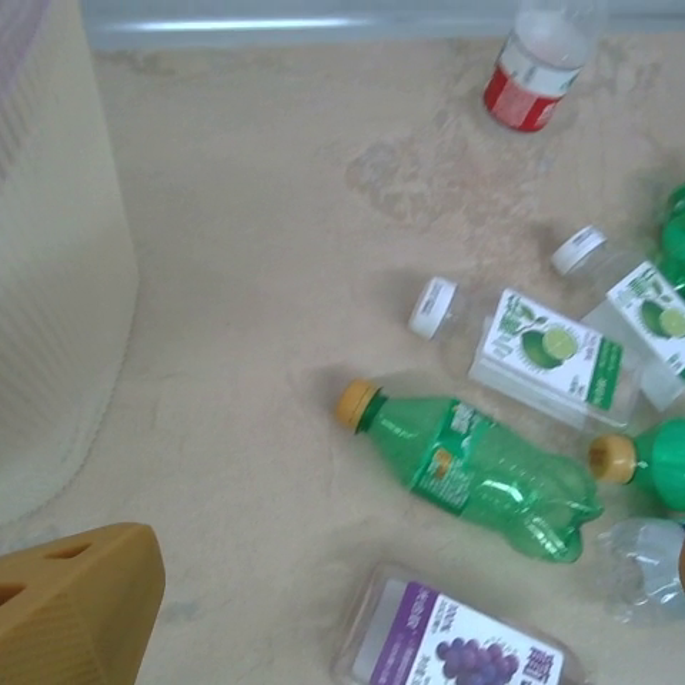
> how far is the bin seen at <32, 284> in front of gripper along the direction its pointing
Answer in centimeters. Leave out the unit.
11.7
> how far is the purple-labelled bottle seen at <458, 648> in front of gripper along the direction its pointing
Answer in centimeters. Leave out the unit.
11.5
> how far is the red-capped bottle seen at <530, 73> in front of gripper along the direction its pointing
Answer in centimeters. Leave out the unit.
39.1
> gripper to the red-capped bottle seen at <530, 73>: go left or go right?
right
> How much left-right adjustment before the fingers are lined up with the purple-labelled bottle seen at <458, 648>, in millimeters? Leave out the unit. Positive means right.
23
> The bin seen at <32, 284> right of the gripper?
no
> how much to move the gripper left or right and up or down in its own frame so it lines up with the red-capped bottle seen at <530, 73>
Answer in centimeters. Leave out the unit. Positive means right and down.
8.6, -6.9
